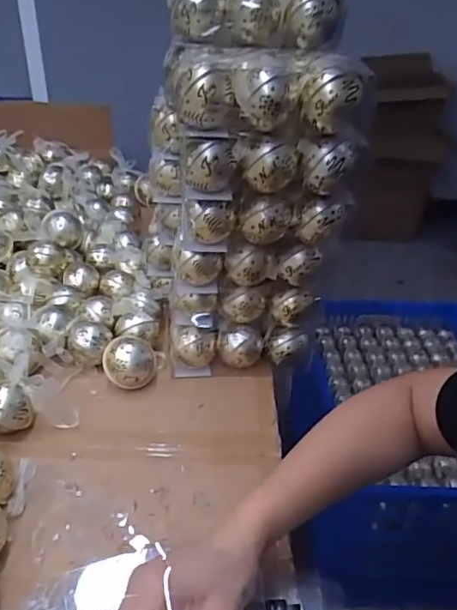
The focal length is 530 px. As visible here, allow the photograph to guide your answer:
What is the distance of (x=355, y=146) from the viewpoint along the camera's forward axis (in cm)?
50.9

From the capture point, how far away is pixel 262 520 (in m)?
0.381

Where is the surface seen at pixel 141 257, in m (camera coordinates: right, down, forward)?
(-0.126, -0.068, 0.774)

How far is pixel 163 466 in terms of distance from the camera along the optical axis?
1.712 feet

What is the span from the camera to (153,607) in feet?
1.058

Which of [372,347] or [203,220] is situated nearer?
[203,220]

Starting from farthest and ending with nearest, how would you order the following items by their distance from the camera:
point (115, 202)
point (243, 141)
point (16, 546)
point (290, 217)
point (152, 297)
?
point (115, 202)
point (152, 297)
point (290, 217)
point (243, 141)
point (16, 546)

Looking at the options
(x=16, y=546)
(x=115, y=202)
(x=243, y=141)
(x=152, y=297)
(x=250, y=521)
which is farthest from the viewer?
(x=115, y=202)

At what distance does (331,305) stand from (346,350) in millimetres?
134

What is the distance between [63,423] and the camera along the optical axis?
0.555 m

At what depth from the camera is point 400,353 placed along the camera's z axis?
4.675 ft

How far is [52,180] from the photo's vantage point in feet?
3.040

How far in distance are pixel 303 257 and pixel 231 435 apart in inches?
8.10

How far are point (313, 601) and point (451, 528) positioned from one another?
0.818 m

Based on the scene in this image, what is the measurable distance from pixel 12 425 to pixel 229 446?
22.2 centimetres

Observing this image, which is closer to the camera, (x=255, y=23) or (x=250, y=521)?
(x=250, y=521)

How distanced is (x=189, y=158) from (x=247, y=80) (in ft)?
0.270

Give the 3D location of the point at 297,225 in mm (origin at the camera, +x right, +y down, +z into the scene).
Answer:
(70, -81, 556)

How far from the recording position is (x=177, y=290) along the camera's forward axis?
61.1 centimetres

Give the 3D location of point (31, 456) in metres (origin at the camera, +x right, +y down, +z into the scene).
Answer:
(-0.194, 0.149, 0.511)

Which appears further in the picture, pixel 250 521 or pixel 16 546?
pixel 16 546

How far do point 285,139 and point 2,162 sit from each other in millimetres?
610

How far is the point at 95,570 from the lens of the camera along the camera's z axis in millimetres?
400
